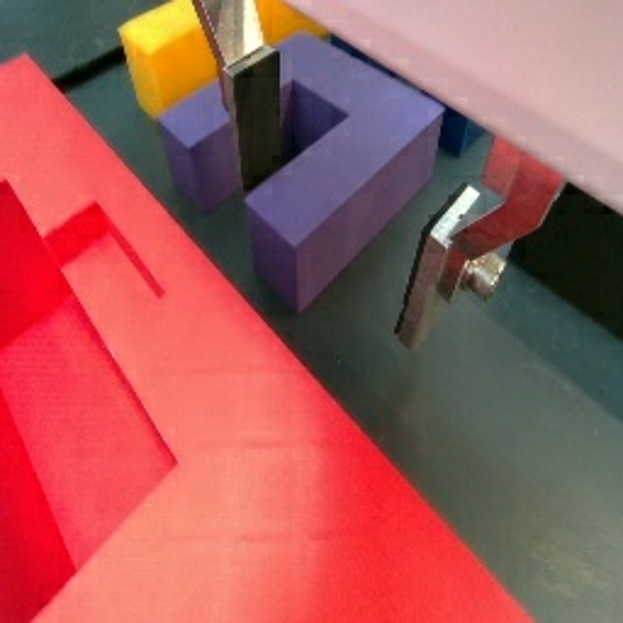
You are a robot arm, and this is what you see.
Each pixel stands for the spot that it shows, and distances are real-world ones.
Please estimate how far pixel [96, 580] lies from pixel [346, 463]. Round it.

0.05 m.

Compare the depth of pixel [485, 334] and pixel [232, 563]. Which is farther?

Pixel [485, 334].

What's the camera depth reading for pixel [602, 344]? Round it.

0.15 m.

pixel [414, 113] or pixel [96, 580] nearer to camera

Pixel [96, 580].

